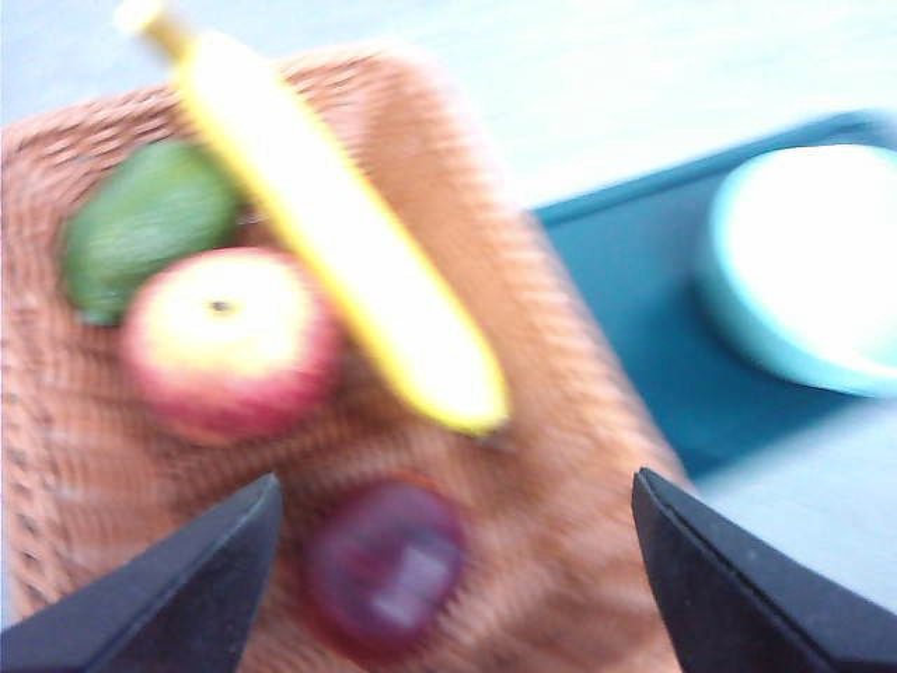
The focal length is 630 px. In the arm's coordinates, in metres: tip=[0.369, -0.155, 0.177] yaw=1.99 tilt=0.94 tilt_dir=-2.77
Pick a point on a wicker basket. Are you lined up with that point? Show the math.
Wicker basket: at (552, 599)
Where the gripper would land, going straight down: (444, 587)
Gap right in the image ≈ 0.045 m
Gap up in the image ≈ 0.007 m
Image right, in the arm's axes = (cos(yaw), sin(yaw)) = (cos(1.99), sin(1.99)) = (-0.407, 0.913)
Image up, in the arm's axes = (-sin(yaw), cos(yaw)) = (-0.913, -0.407)
Move = gap right * image right + gap up * image up = 0.045 * (-0.407, 0.913) + 0.007 * (-0.913, -0.407) = (-0.025, 0.038) m
New position = tip + move = (0.369, -0.155) + (-0.025, 0.038) = (0.344, -0.117) m
Length of the move = sqrt((-0.025)^2 + 0.038^2) = 0.045 m
Lined up (within 0.02 m)? 0.045 >= 0.02, so no
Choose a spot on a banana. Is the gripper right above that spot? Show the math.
Banana: at (425, 344)
Where the gripper would land, going straight down: (444, 587)
Gap right in the image ≈ -0.008 m
Gap up in the image ≈ 0.090 m
Image right, in the arm's axes = (cos(yaw), sin(yaw)) = (cos(1.99), sin(1.99)) = (-0.407, 0.913)
Image up, in the arm's axes = (-sin(yaw), cos(yaw)) = (-0.913, -0.407)
Move = gap right * image right + gap up * image up = -0.008 * (-0.407, 0.913) + 0.090 * (-0.913, -0.407) = (-0.079, -0.044) m
New position = tip + move = (0.369, -0.155) + (-0.079, -0.044) = (0.290, -0.199) m
Length of the move = sqrt((-0.079)^2 + (-0.044)^2) = 0.090 m
Lined up (within 0.02 m)? 0.090 >= 0.02, so no
